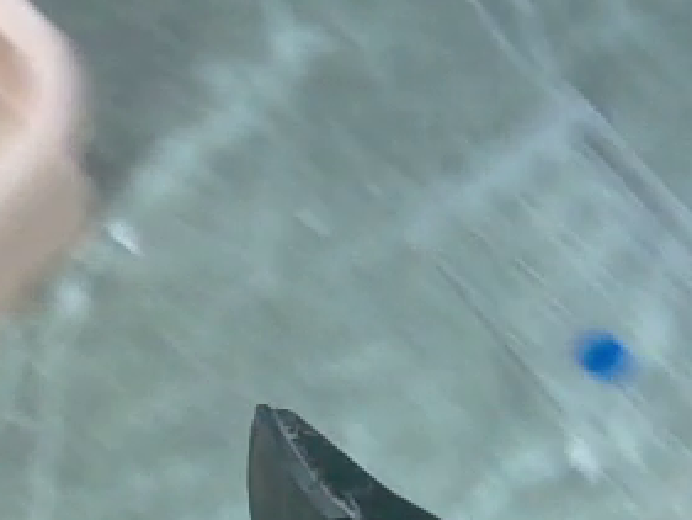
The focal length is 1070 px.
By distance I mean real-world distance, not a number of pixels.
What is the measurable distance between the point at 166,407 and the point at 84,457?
3.8cm

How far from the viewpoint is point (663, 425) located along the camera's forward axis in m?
0.415

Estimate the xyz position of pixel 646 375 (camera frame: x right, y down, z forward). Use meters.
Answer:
(0.106, 0.043, 0.419)

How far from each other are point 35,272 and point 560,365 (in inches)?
7.94

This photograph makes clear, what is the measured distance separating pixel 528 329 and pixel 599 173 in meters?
0.066

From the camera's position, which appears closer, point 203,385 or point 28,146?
point 28,146

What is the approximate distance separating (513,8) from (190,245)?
0.524 feet

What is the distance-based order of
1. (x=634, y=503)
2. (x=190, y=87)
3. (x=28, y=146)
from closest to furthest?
(x=28, y=146) → (x=634, y=503) → (x=190, y=87)

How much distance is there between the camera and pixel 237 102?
44.7 cm

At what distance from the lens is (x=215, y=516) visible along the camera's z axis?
16.03 inches

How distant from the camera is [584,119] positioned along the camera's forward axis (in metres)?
0.443

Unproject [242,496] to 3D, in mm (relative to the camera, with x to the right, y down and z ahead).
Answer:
(-40, 91, 409)

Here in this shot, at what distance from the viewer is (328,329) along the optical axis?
425 millimetres

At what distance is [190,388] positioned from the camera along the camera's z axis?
419 mm

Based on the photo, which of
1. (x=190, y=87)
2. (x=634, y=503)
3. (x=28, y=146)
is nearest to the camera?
(x=28, y=146)

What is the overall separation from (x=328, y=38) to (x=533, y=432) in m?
0.177

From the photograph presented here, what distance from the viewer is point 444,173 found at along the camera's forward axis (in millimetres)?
439

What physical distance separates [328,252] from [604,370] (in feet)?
0.360

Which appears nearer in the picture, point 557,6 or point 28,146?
point 28,146

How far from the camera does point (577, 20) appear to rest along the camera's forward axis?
45.3 cm

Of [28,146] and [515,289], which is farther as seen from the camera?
[515,289]

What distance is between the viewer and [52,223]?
379mm

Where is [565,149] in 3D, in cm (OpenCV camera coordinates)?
(8.1, -4.2, 43.9)
